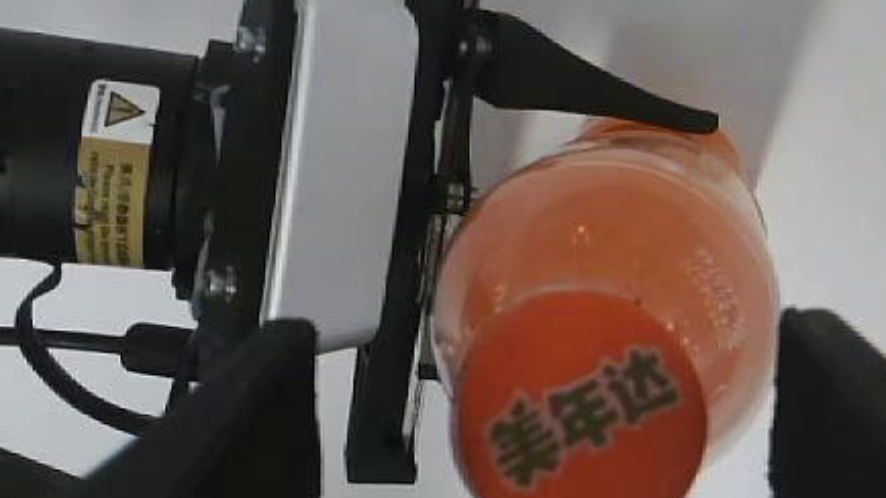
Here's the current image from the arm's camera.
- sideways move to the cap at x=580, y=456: 0.3 cm right
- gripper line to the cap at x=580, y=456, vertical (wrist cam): 0.2 cm down
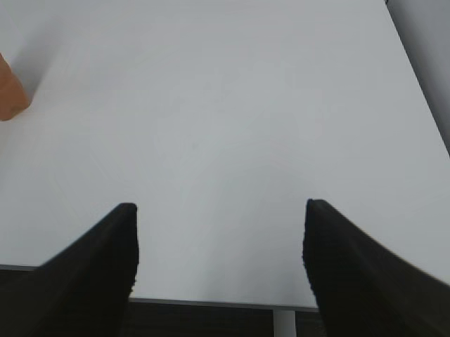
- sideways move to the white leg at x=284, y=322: 6.3 cm right
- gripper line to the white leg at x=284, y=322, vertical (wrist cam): 22.3 cm down
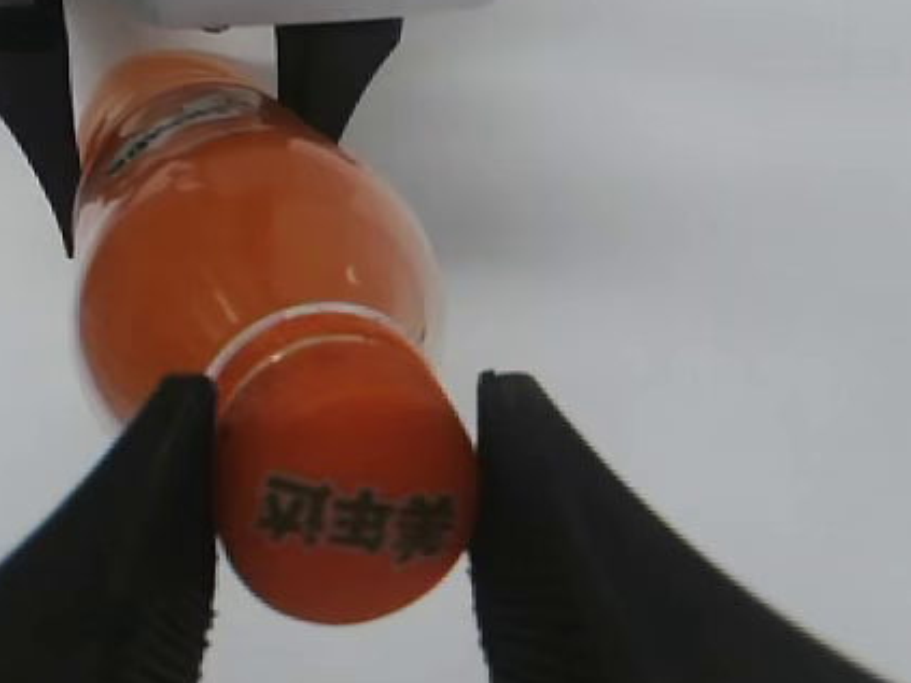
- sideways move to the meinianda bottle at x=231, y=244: 1.5 cm left
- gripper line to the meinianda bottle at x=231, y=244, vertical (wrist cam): 1.5 cm up
